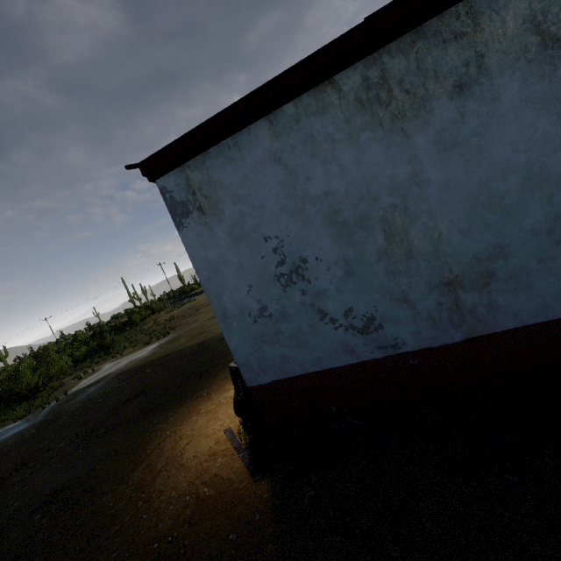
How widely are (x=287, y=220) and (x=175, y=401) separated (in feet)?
20.4

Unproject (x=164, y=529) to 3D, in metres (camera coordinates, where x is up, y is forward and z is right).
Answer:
(-3.00, 3.39, -1.40)

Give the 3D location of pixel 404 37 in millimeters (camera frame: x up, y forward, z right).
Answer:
(2320, 2676, 1183)

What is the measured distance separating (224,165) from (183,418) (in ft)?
17.4

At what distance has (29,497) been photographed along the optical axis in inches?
226

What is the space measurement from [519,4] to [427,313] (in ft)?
9.47

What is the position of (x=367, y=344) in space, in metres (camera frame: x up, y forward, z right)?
(-0.79, 3.51, 1.09)

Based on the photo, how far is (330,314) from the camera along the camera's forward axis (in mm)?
3541

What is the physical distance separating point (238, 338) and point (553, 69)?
4.29 meters

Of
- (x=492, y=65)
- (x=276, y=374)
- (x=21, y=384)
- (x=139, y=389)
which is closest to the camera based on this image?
(x=492, y=65)

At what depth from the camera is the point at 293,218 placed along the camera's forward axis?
133 inches

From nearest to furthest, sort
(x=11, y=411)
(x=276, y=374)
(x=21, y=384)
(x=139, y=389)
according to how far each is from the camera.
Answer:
(x=276, y=374) < (x=139, y=389) < (x=11, y=411) < (x=21, y=384)

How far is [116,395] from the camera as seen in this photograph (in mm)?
10570

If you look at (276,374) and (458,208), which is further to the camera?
(276,374)

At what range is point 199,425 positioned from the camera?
541 cm

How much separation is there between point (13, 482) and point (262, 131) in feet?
32.5

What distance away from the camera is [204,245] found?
149 inches

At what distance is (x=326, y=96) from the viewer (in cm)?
297

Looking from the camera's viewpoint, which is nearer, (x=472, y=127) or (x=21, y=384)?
(x=472, y=127)

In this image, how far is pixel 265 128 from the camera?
3217 millimetres

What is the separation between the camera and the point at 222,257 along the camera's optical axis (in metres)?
3.76

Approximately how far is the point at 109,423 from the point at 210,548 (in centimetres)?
659

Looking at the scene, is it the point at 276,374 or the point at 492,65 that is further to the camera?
the point at 276,374
